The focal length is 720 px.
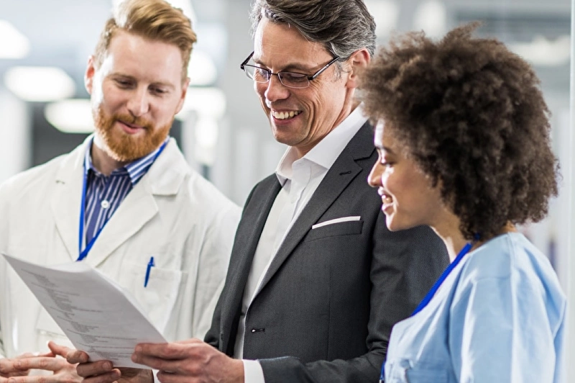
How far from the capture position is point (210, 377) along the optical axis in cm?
139

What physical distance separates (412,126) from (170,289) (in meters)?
1.18

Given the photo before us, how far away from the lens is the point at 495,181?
3.55ft

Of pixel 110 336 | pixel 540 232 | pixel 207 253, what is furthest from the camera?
pixel 540 232

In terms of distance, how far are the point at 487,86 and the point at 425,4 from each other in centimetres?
356

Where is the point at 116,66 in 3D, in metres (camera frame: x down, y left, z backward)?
(-0.38, 0.52, -2.21)

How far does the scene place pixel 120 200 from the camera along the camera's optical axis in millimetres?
2268

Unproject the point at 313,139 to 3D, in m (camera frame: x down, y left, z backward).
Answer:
(-0.13, -0.06, -1.76)

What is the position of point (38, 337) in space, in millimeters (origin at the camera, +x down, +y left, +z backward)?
(425, 727, -2111)

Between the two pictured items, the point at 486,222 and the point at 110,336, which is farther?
the point at 110,336

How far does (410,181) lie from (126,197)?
1263mm

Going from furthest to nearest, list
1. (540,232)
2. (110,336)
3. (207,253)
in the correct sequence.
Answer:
(540,232), (207,253), (110,336)

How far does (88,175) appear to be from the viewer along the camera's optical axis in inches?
91.3

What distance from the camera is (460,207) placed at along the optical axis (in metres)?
1.12

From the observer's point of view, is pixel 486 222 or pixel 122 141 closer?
pixel 486 222

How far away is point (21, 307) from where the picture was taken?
2.12 m

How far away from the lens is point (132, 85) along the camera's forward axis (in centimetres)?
223

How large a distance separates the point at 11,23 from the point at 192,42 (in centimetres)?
339

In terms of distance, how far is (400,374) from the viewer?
115 cm

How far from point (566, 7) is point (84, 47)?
3.60 metres

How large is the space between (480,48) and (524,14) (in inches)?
144

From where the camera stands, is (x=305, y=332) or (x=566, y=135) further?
(x=566, y=135)

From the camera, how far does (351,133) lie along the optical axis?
1.75 metres
